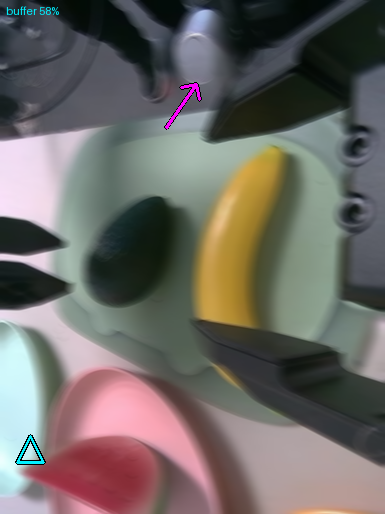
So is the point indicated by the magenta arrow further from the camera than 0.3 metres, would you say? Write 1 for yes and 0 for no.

1

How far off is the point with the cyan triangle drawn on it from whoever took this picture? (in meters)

0.337

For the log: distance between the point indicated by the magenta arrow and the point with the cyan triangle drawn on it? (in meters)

0.466

